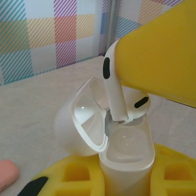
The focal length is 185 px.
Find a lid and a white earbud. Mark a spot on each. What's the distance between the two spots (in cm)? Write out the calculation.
Lid: at (79, 123), depth ≈ 6.0 cm
White earbud: at (112, 78), depth ≈ 6.6 cm
Offset in the image plane ≈ 1.8 cm
Depth offset = 6.6 - 6.0 = 0.6 cm
Straight-line distance = √(offset in the image plane² + depth offset²) = √(1.8² + 0.6²) = 1.9 cm
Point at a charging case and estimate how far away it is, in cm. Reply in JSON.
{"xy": [126, 153], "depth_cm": 6.8}
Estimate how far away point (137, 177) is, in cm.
6.3
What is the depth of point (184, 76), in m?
0.05
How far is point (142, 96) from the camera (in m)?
0.09
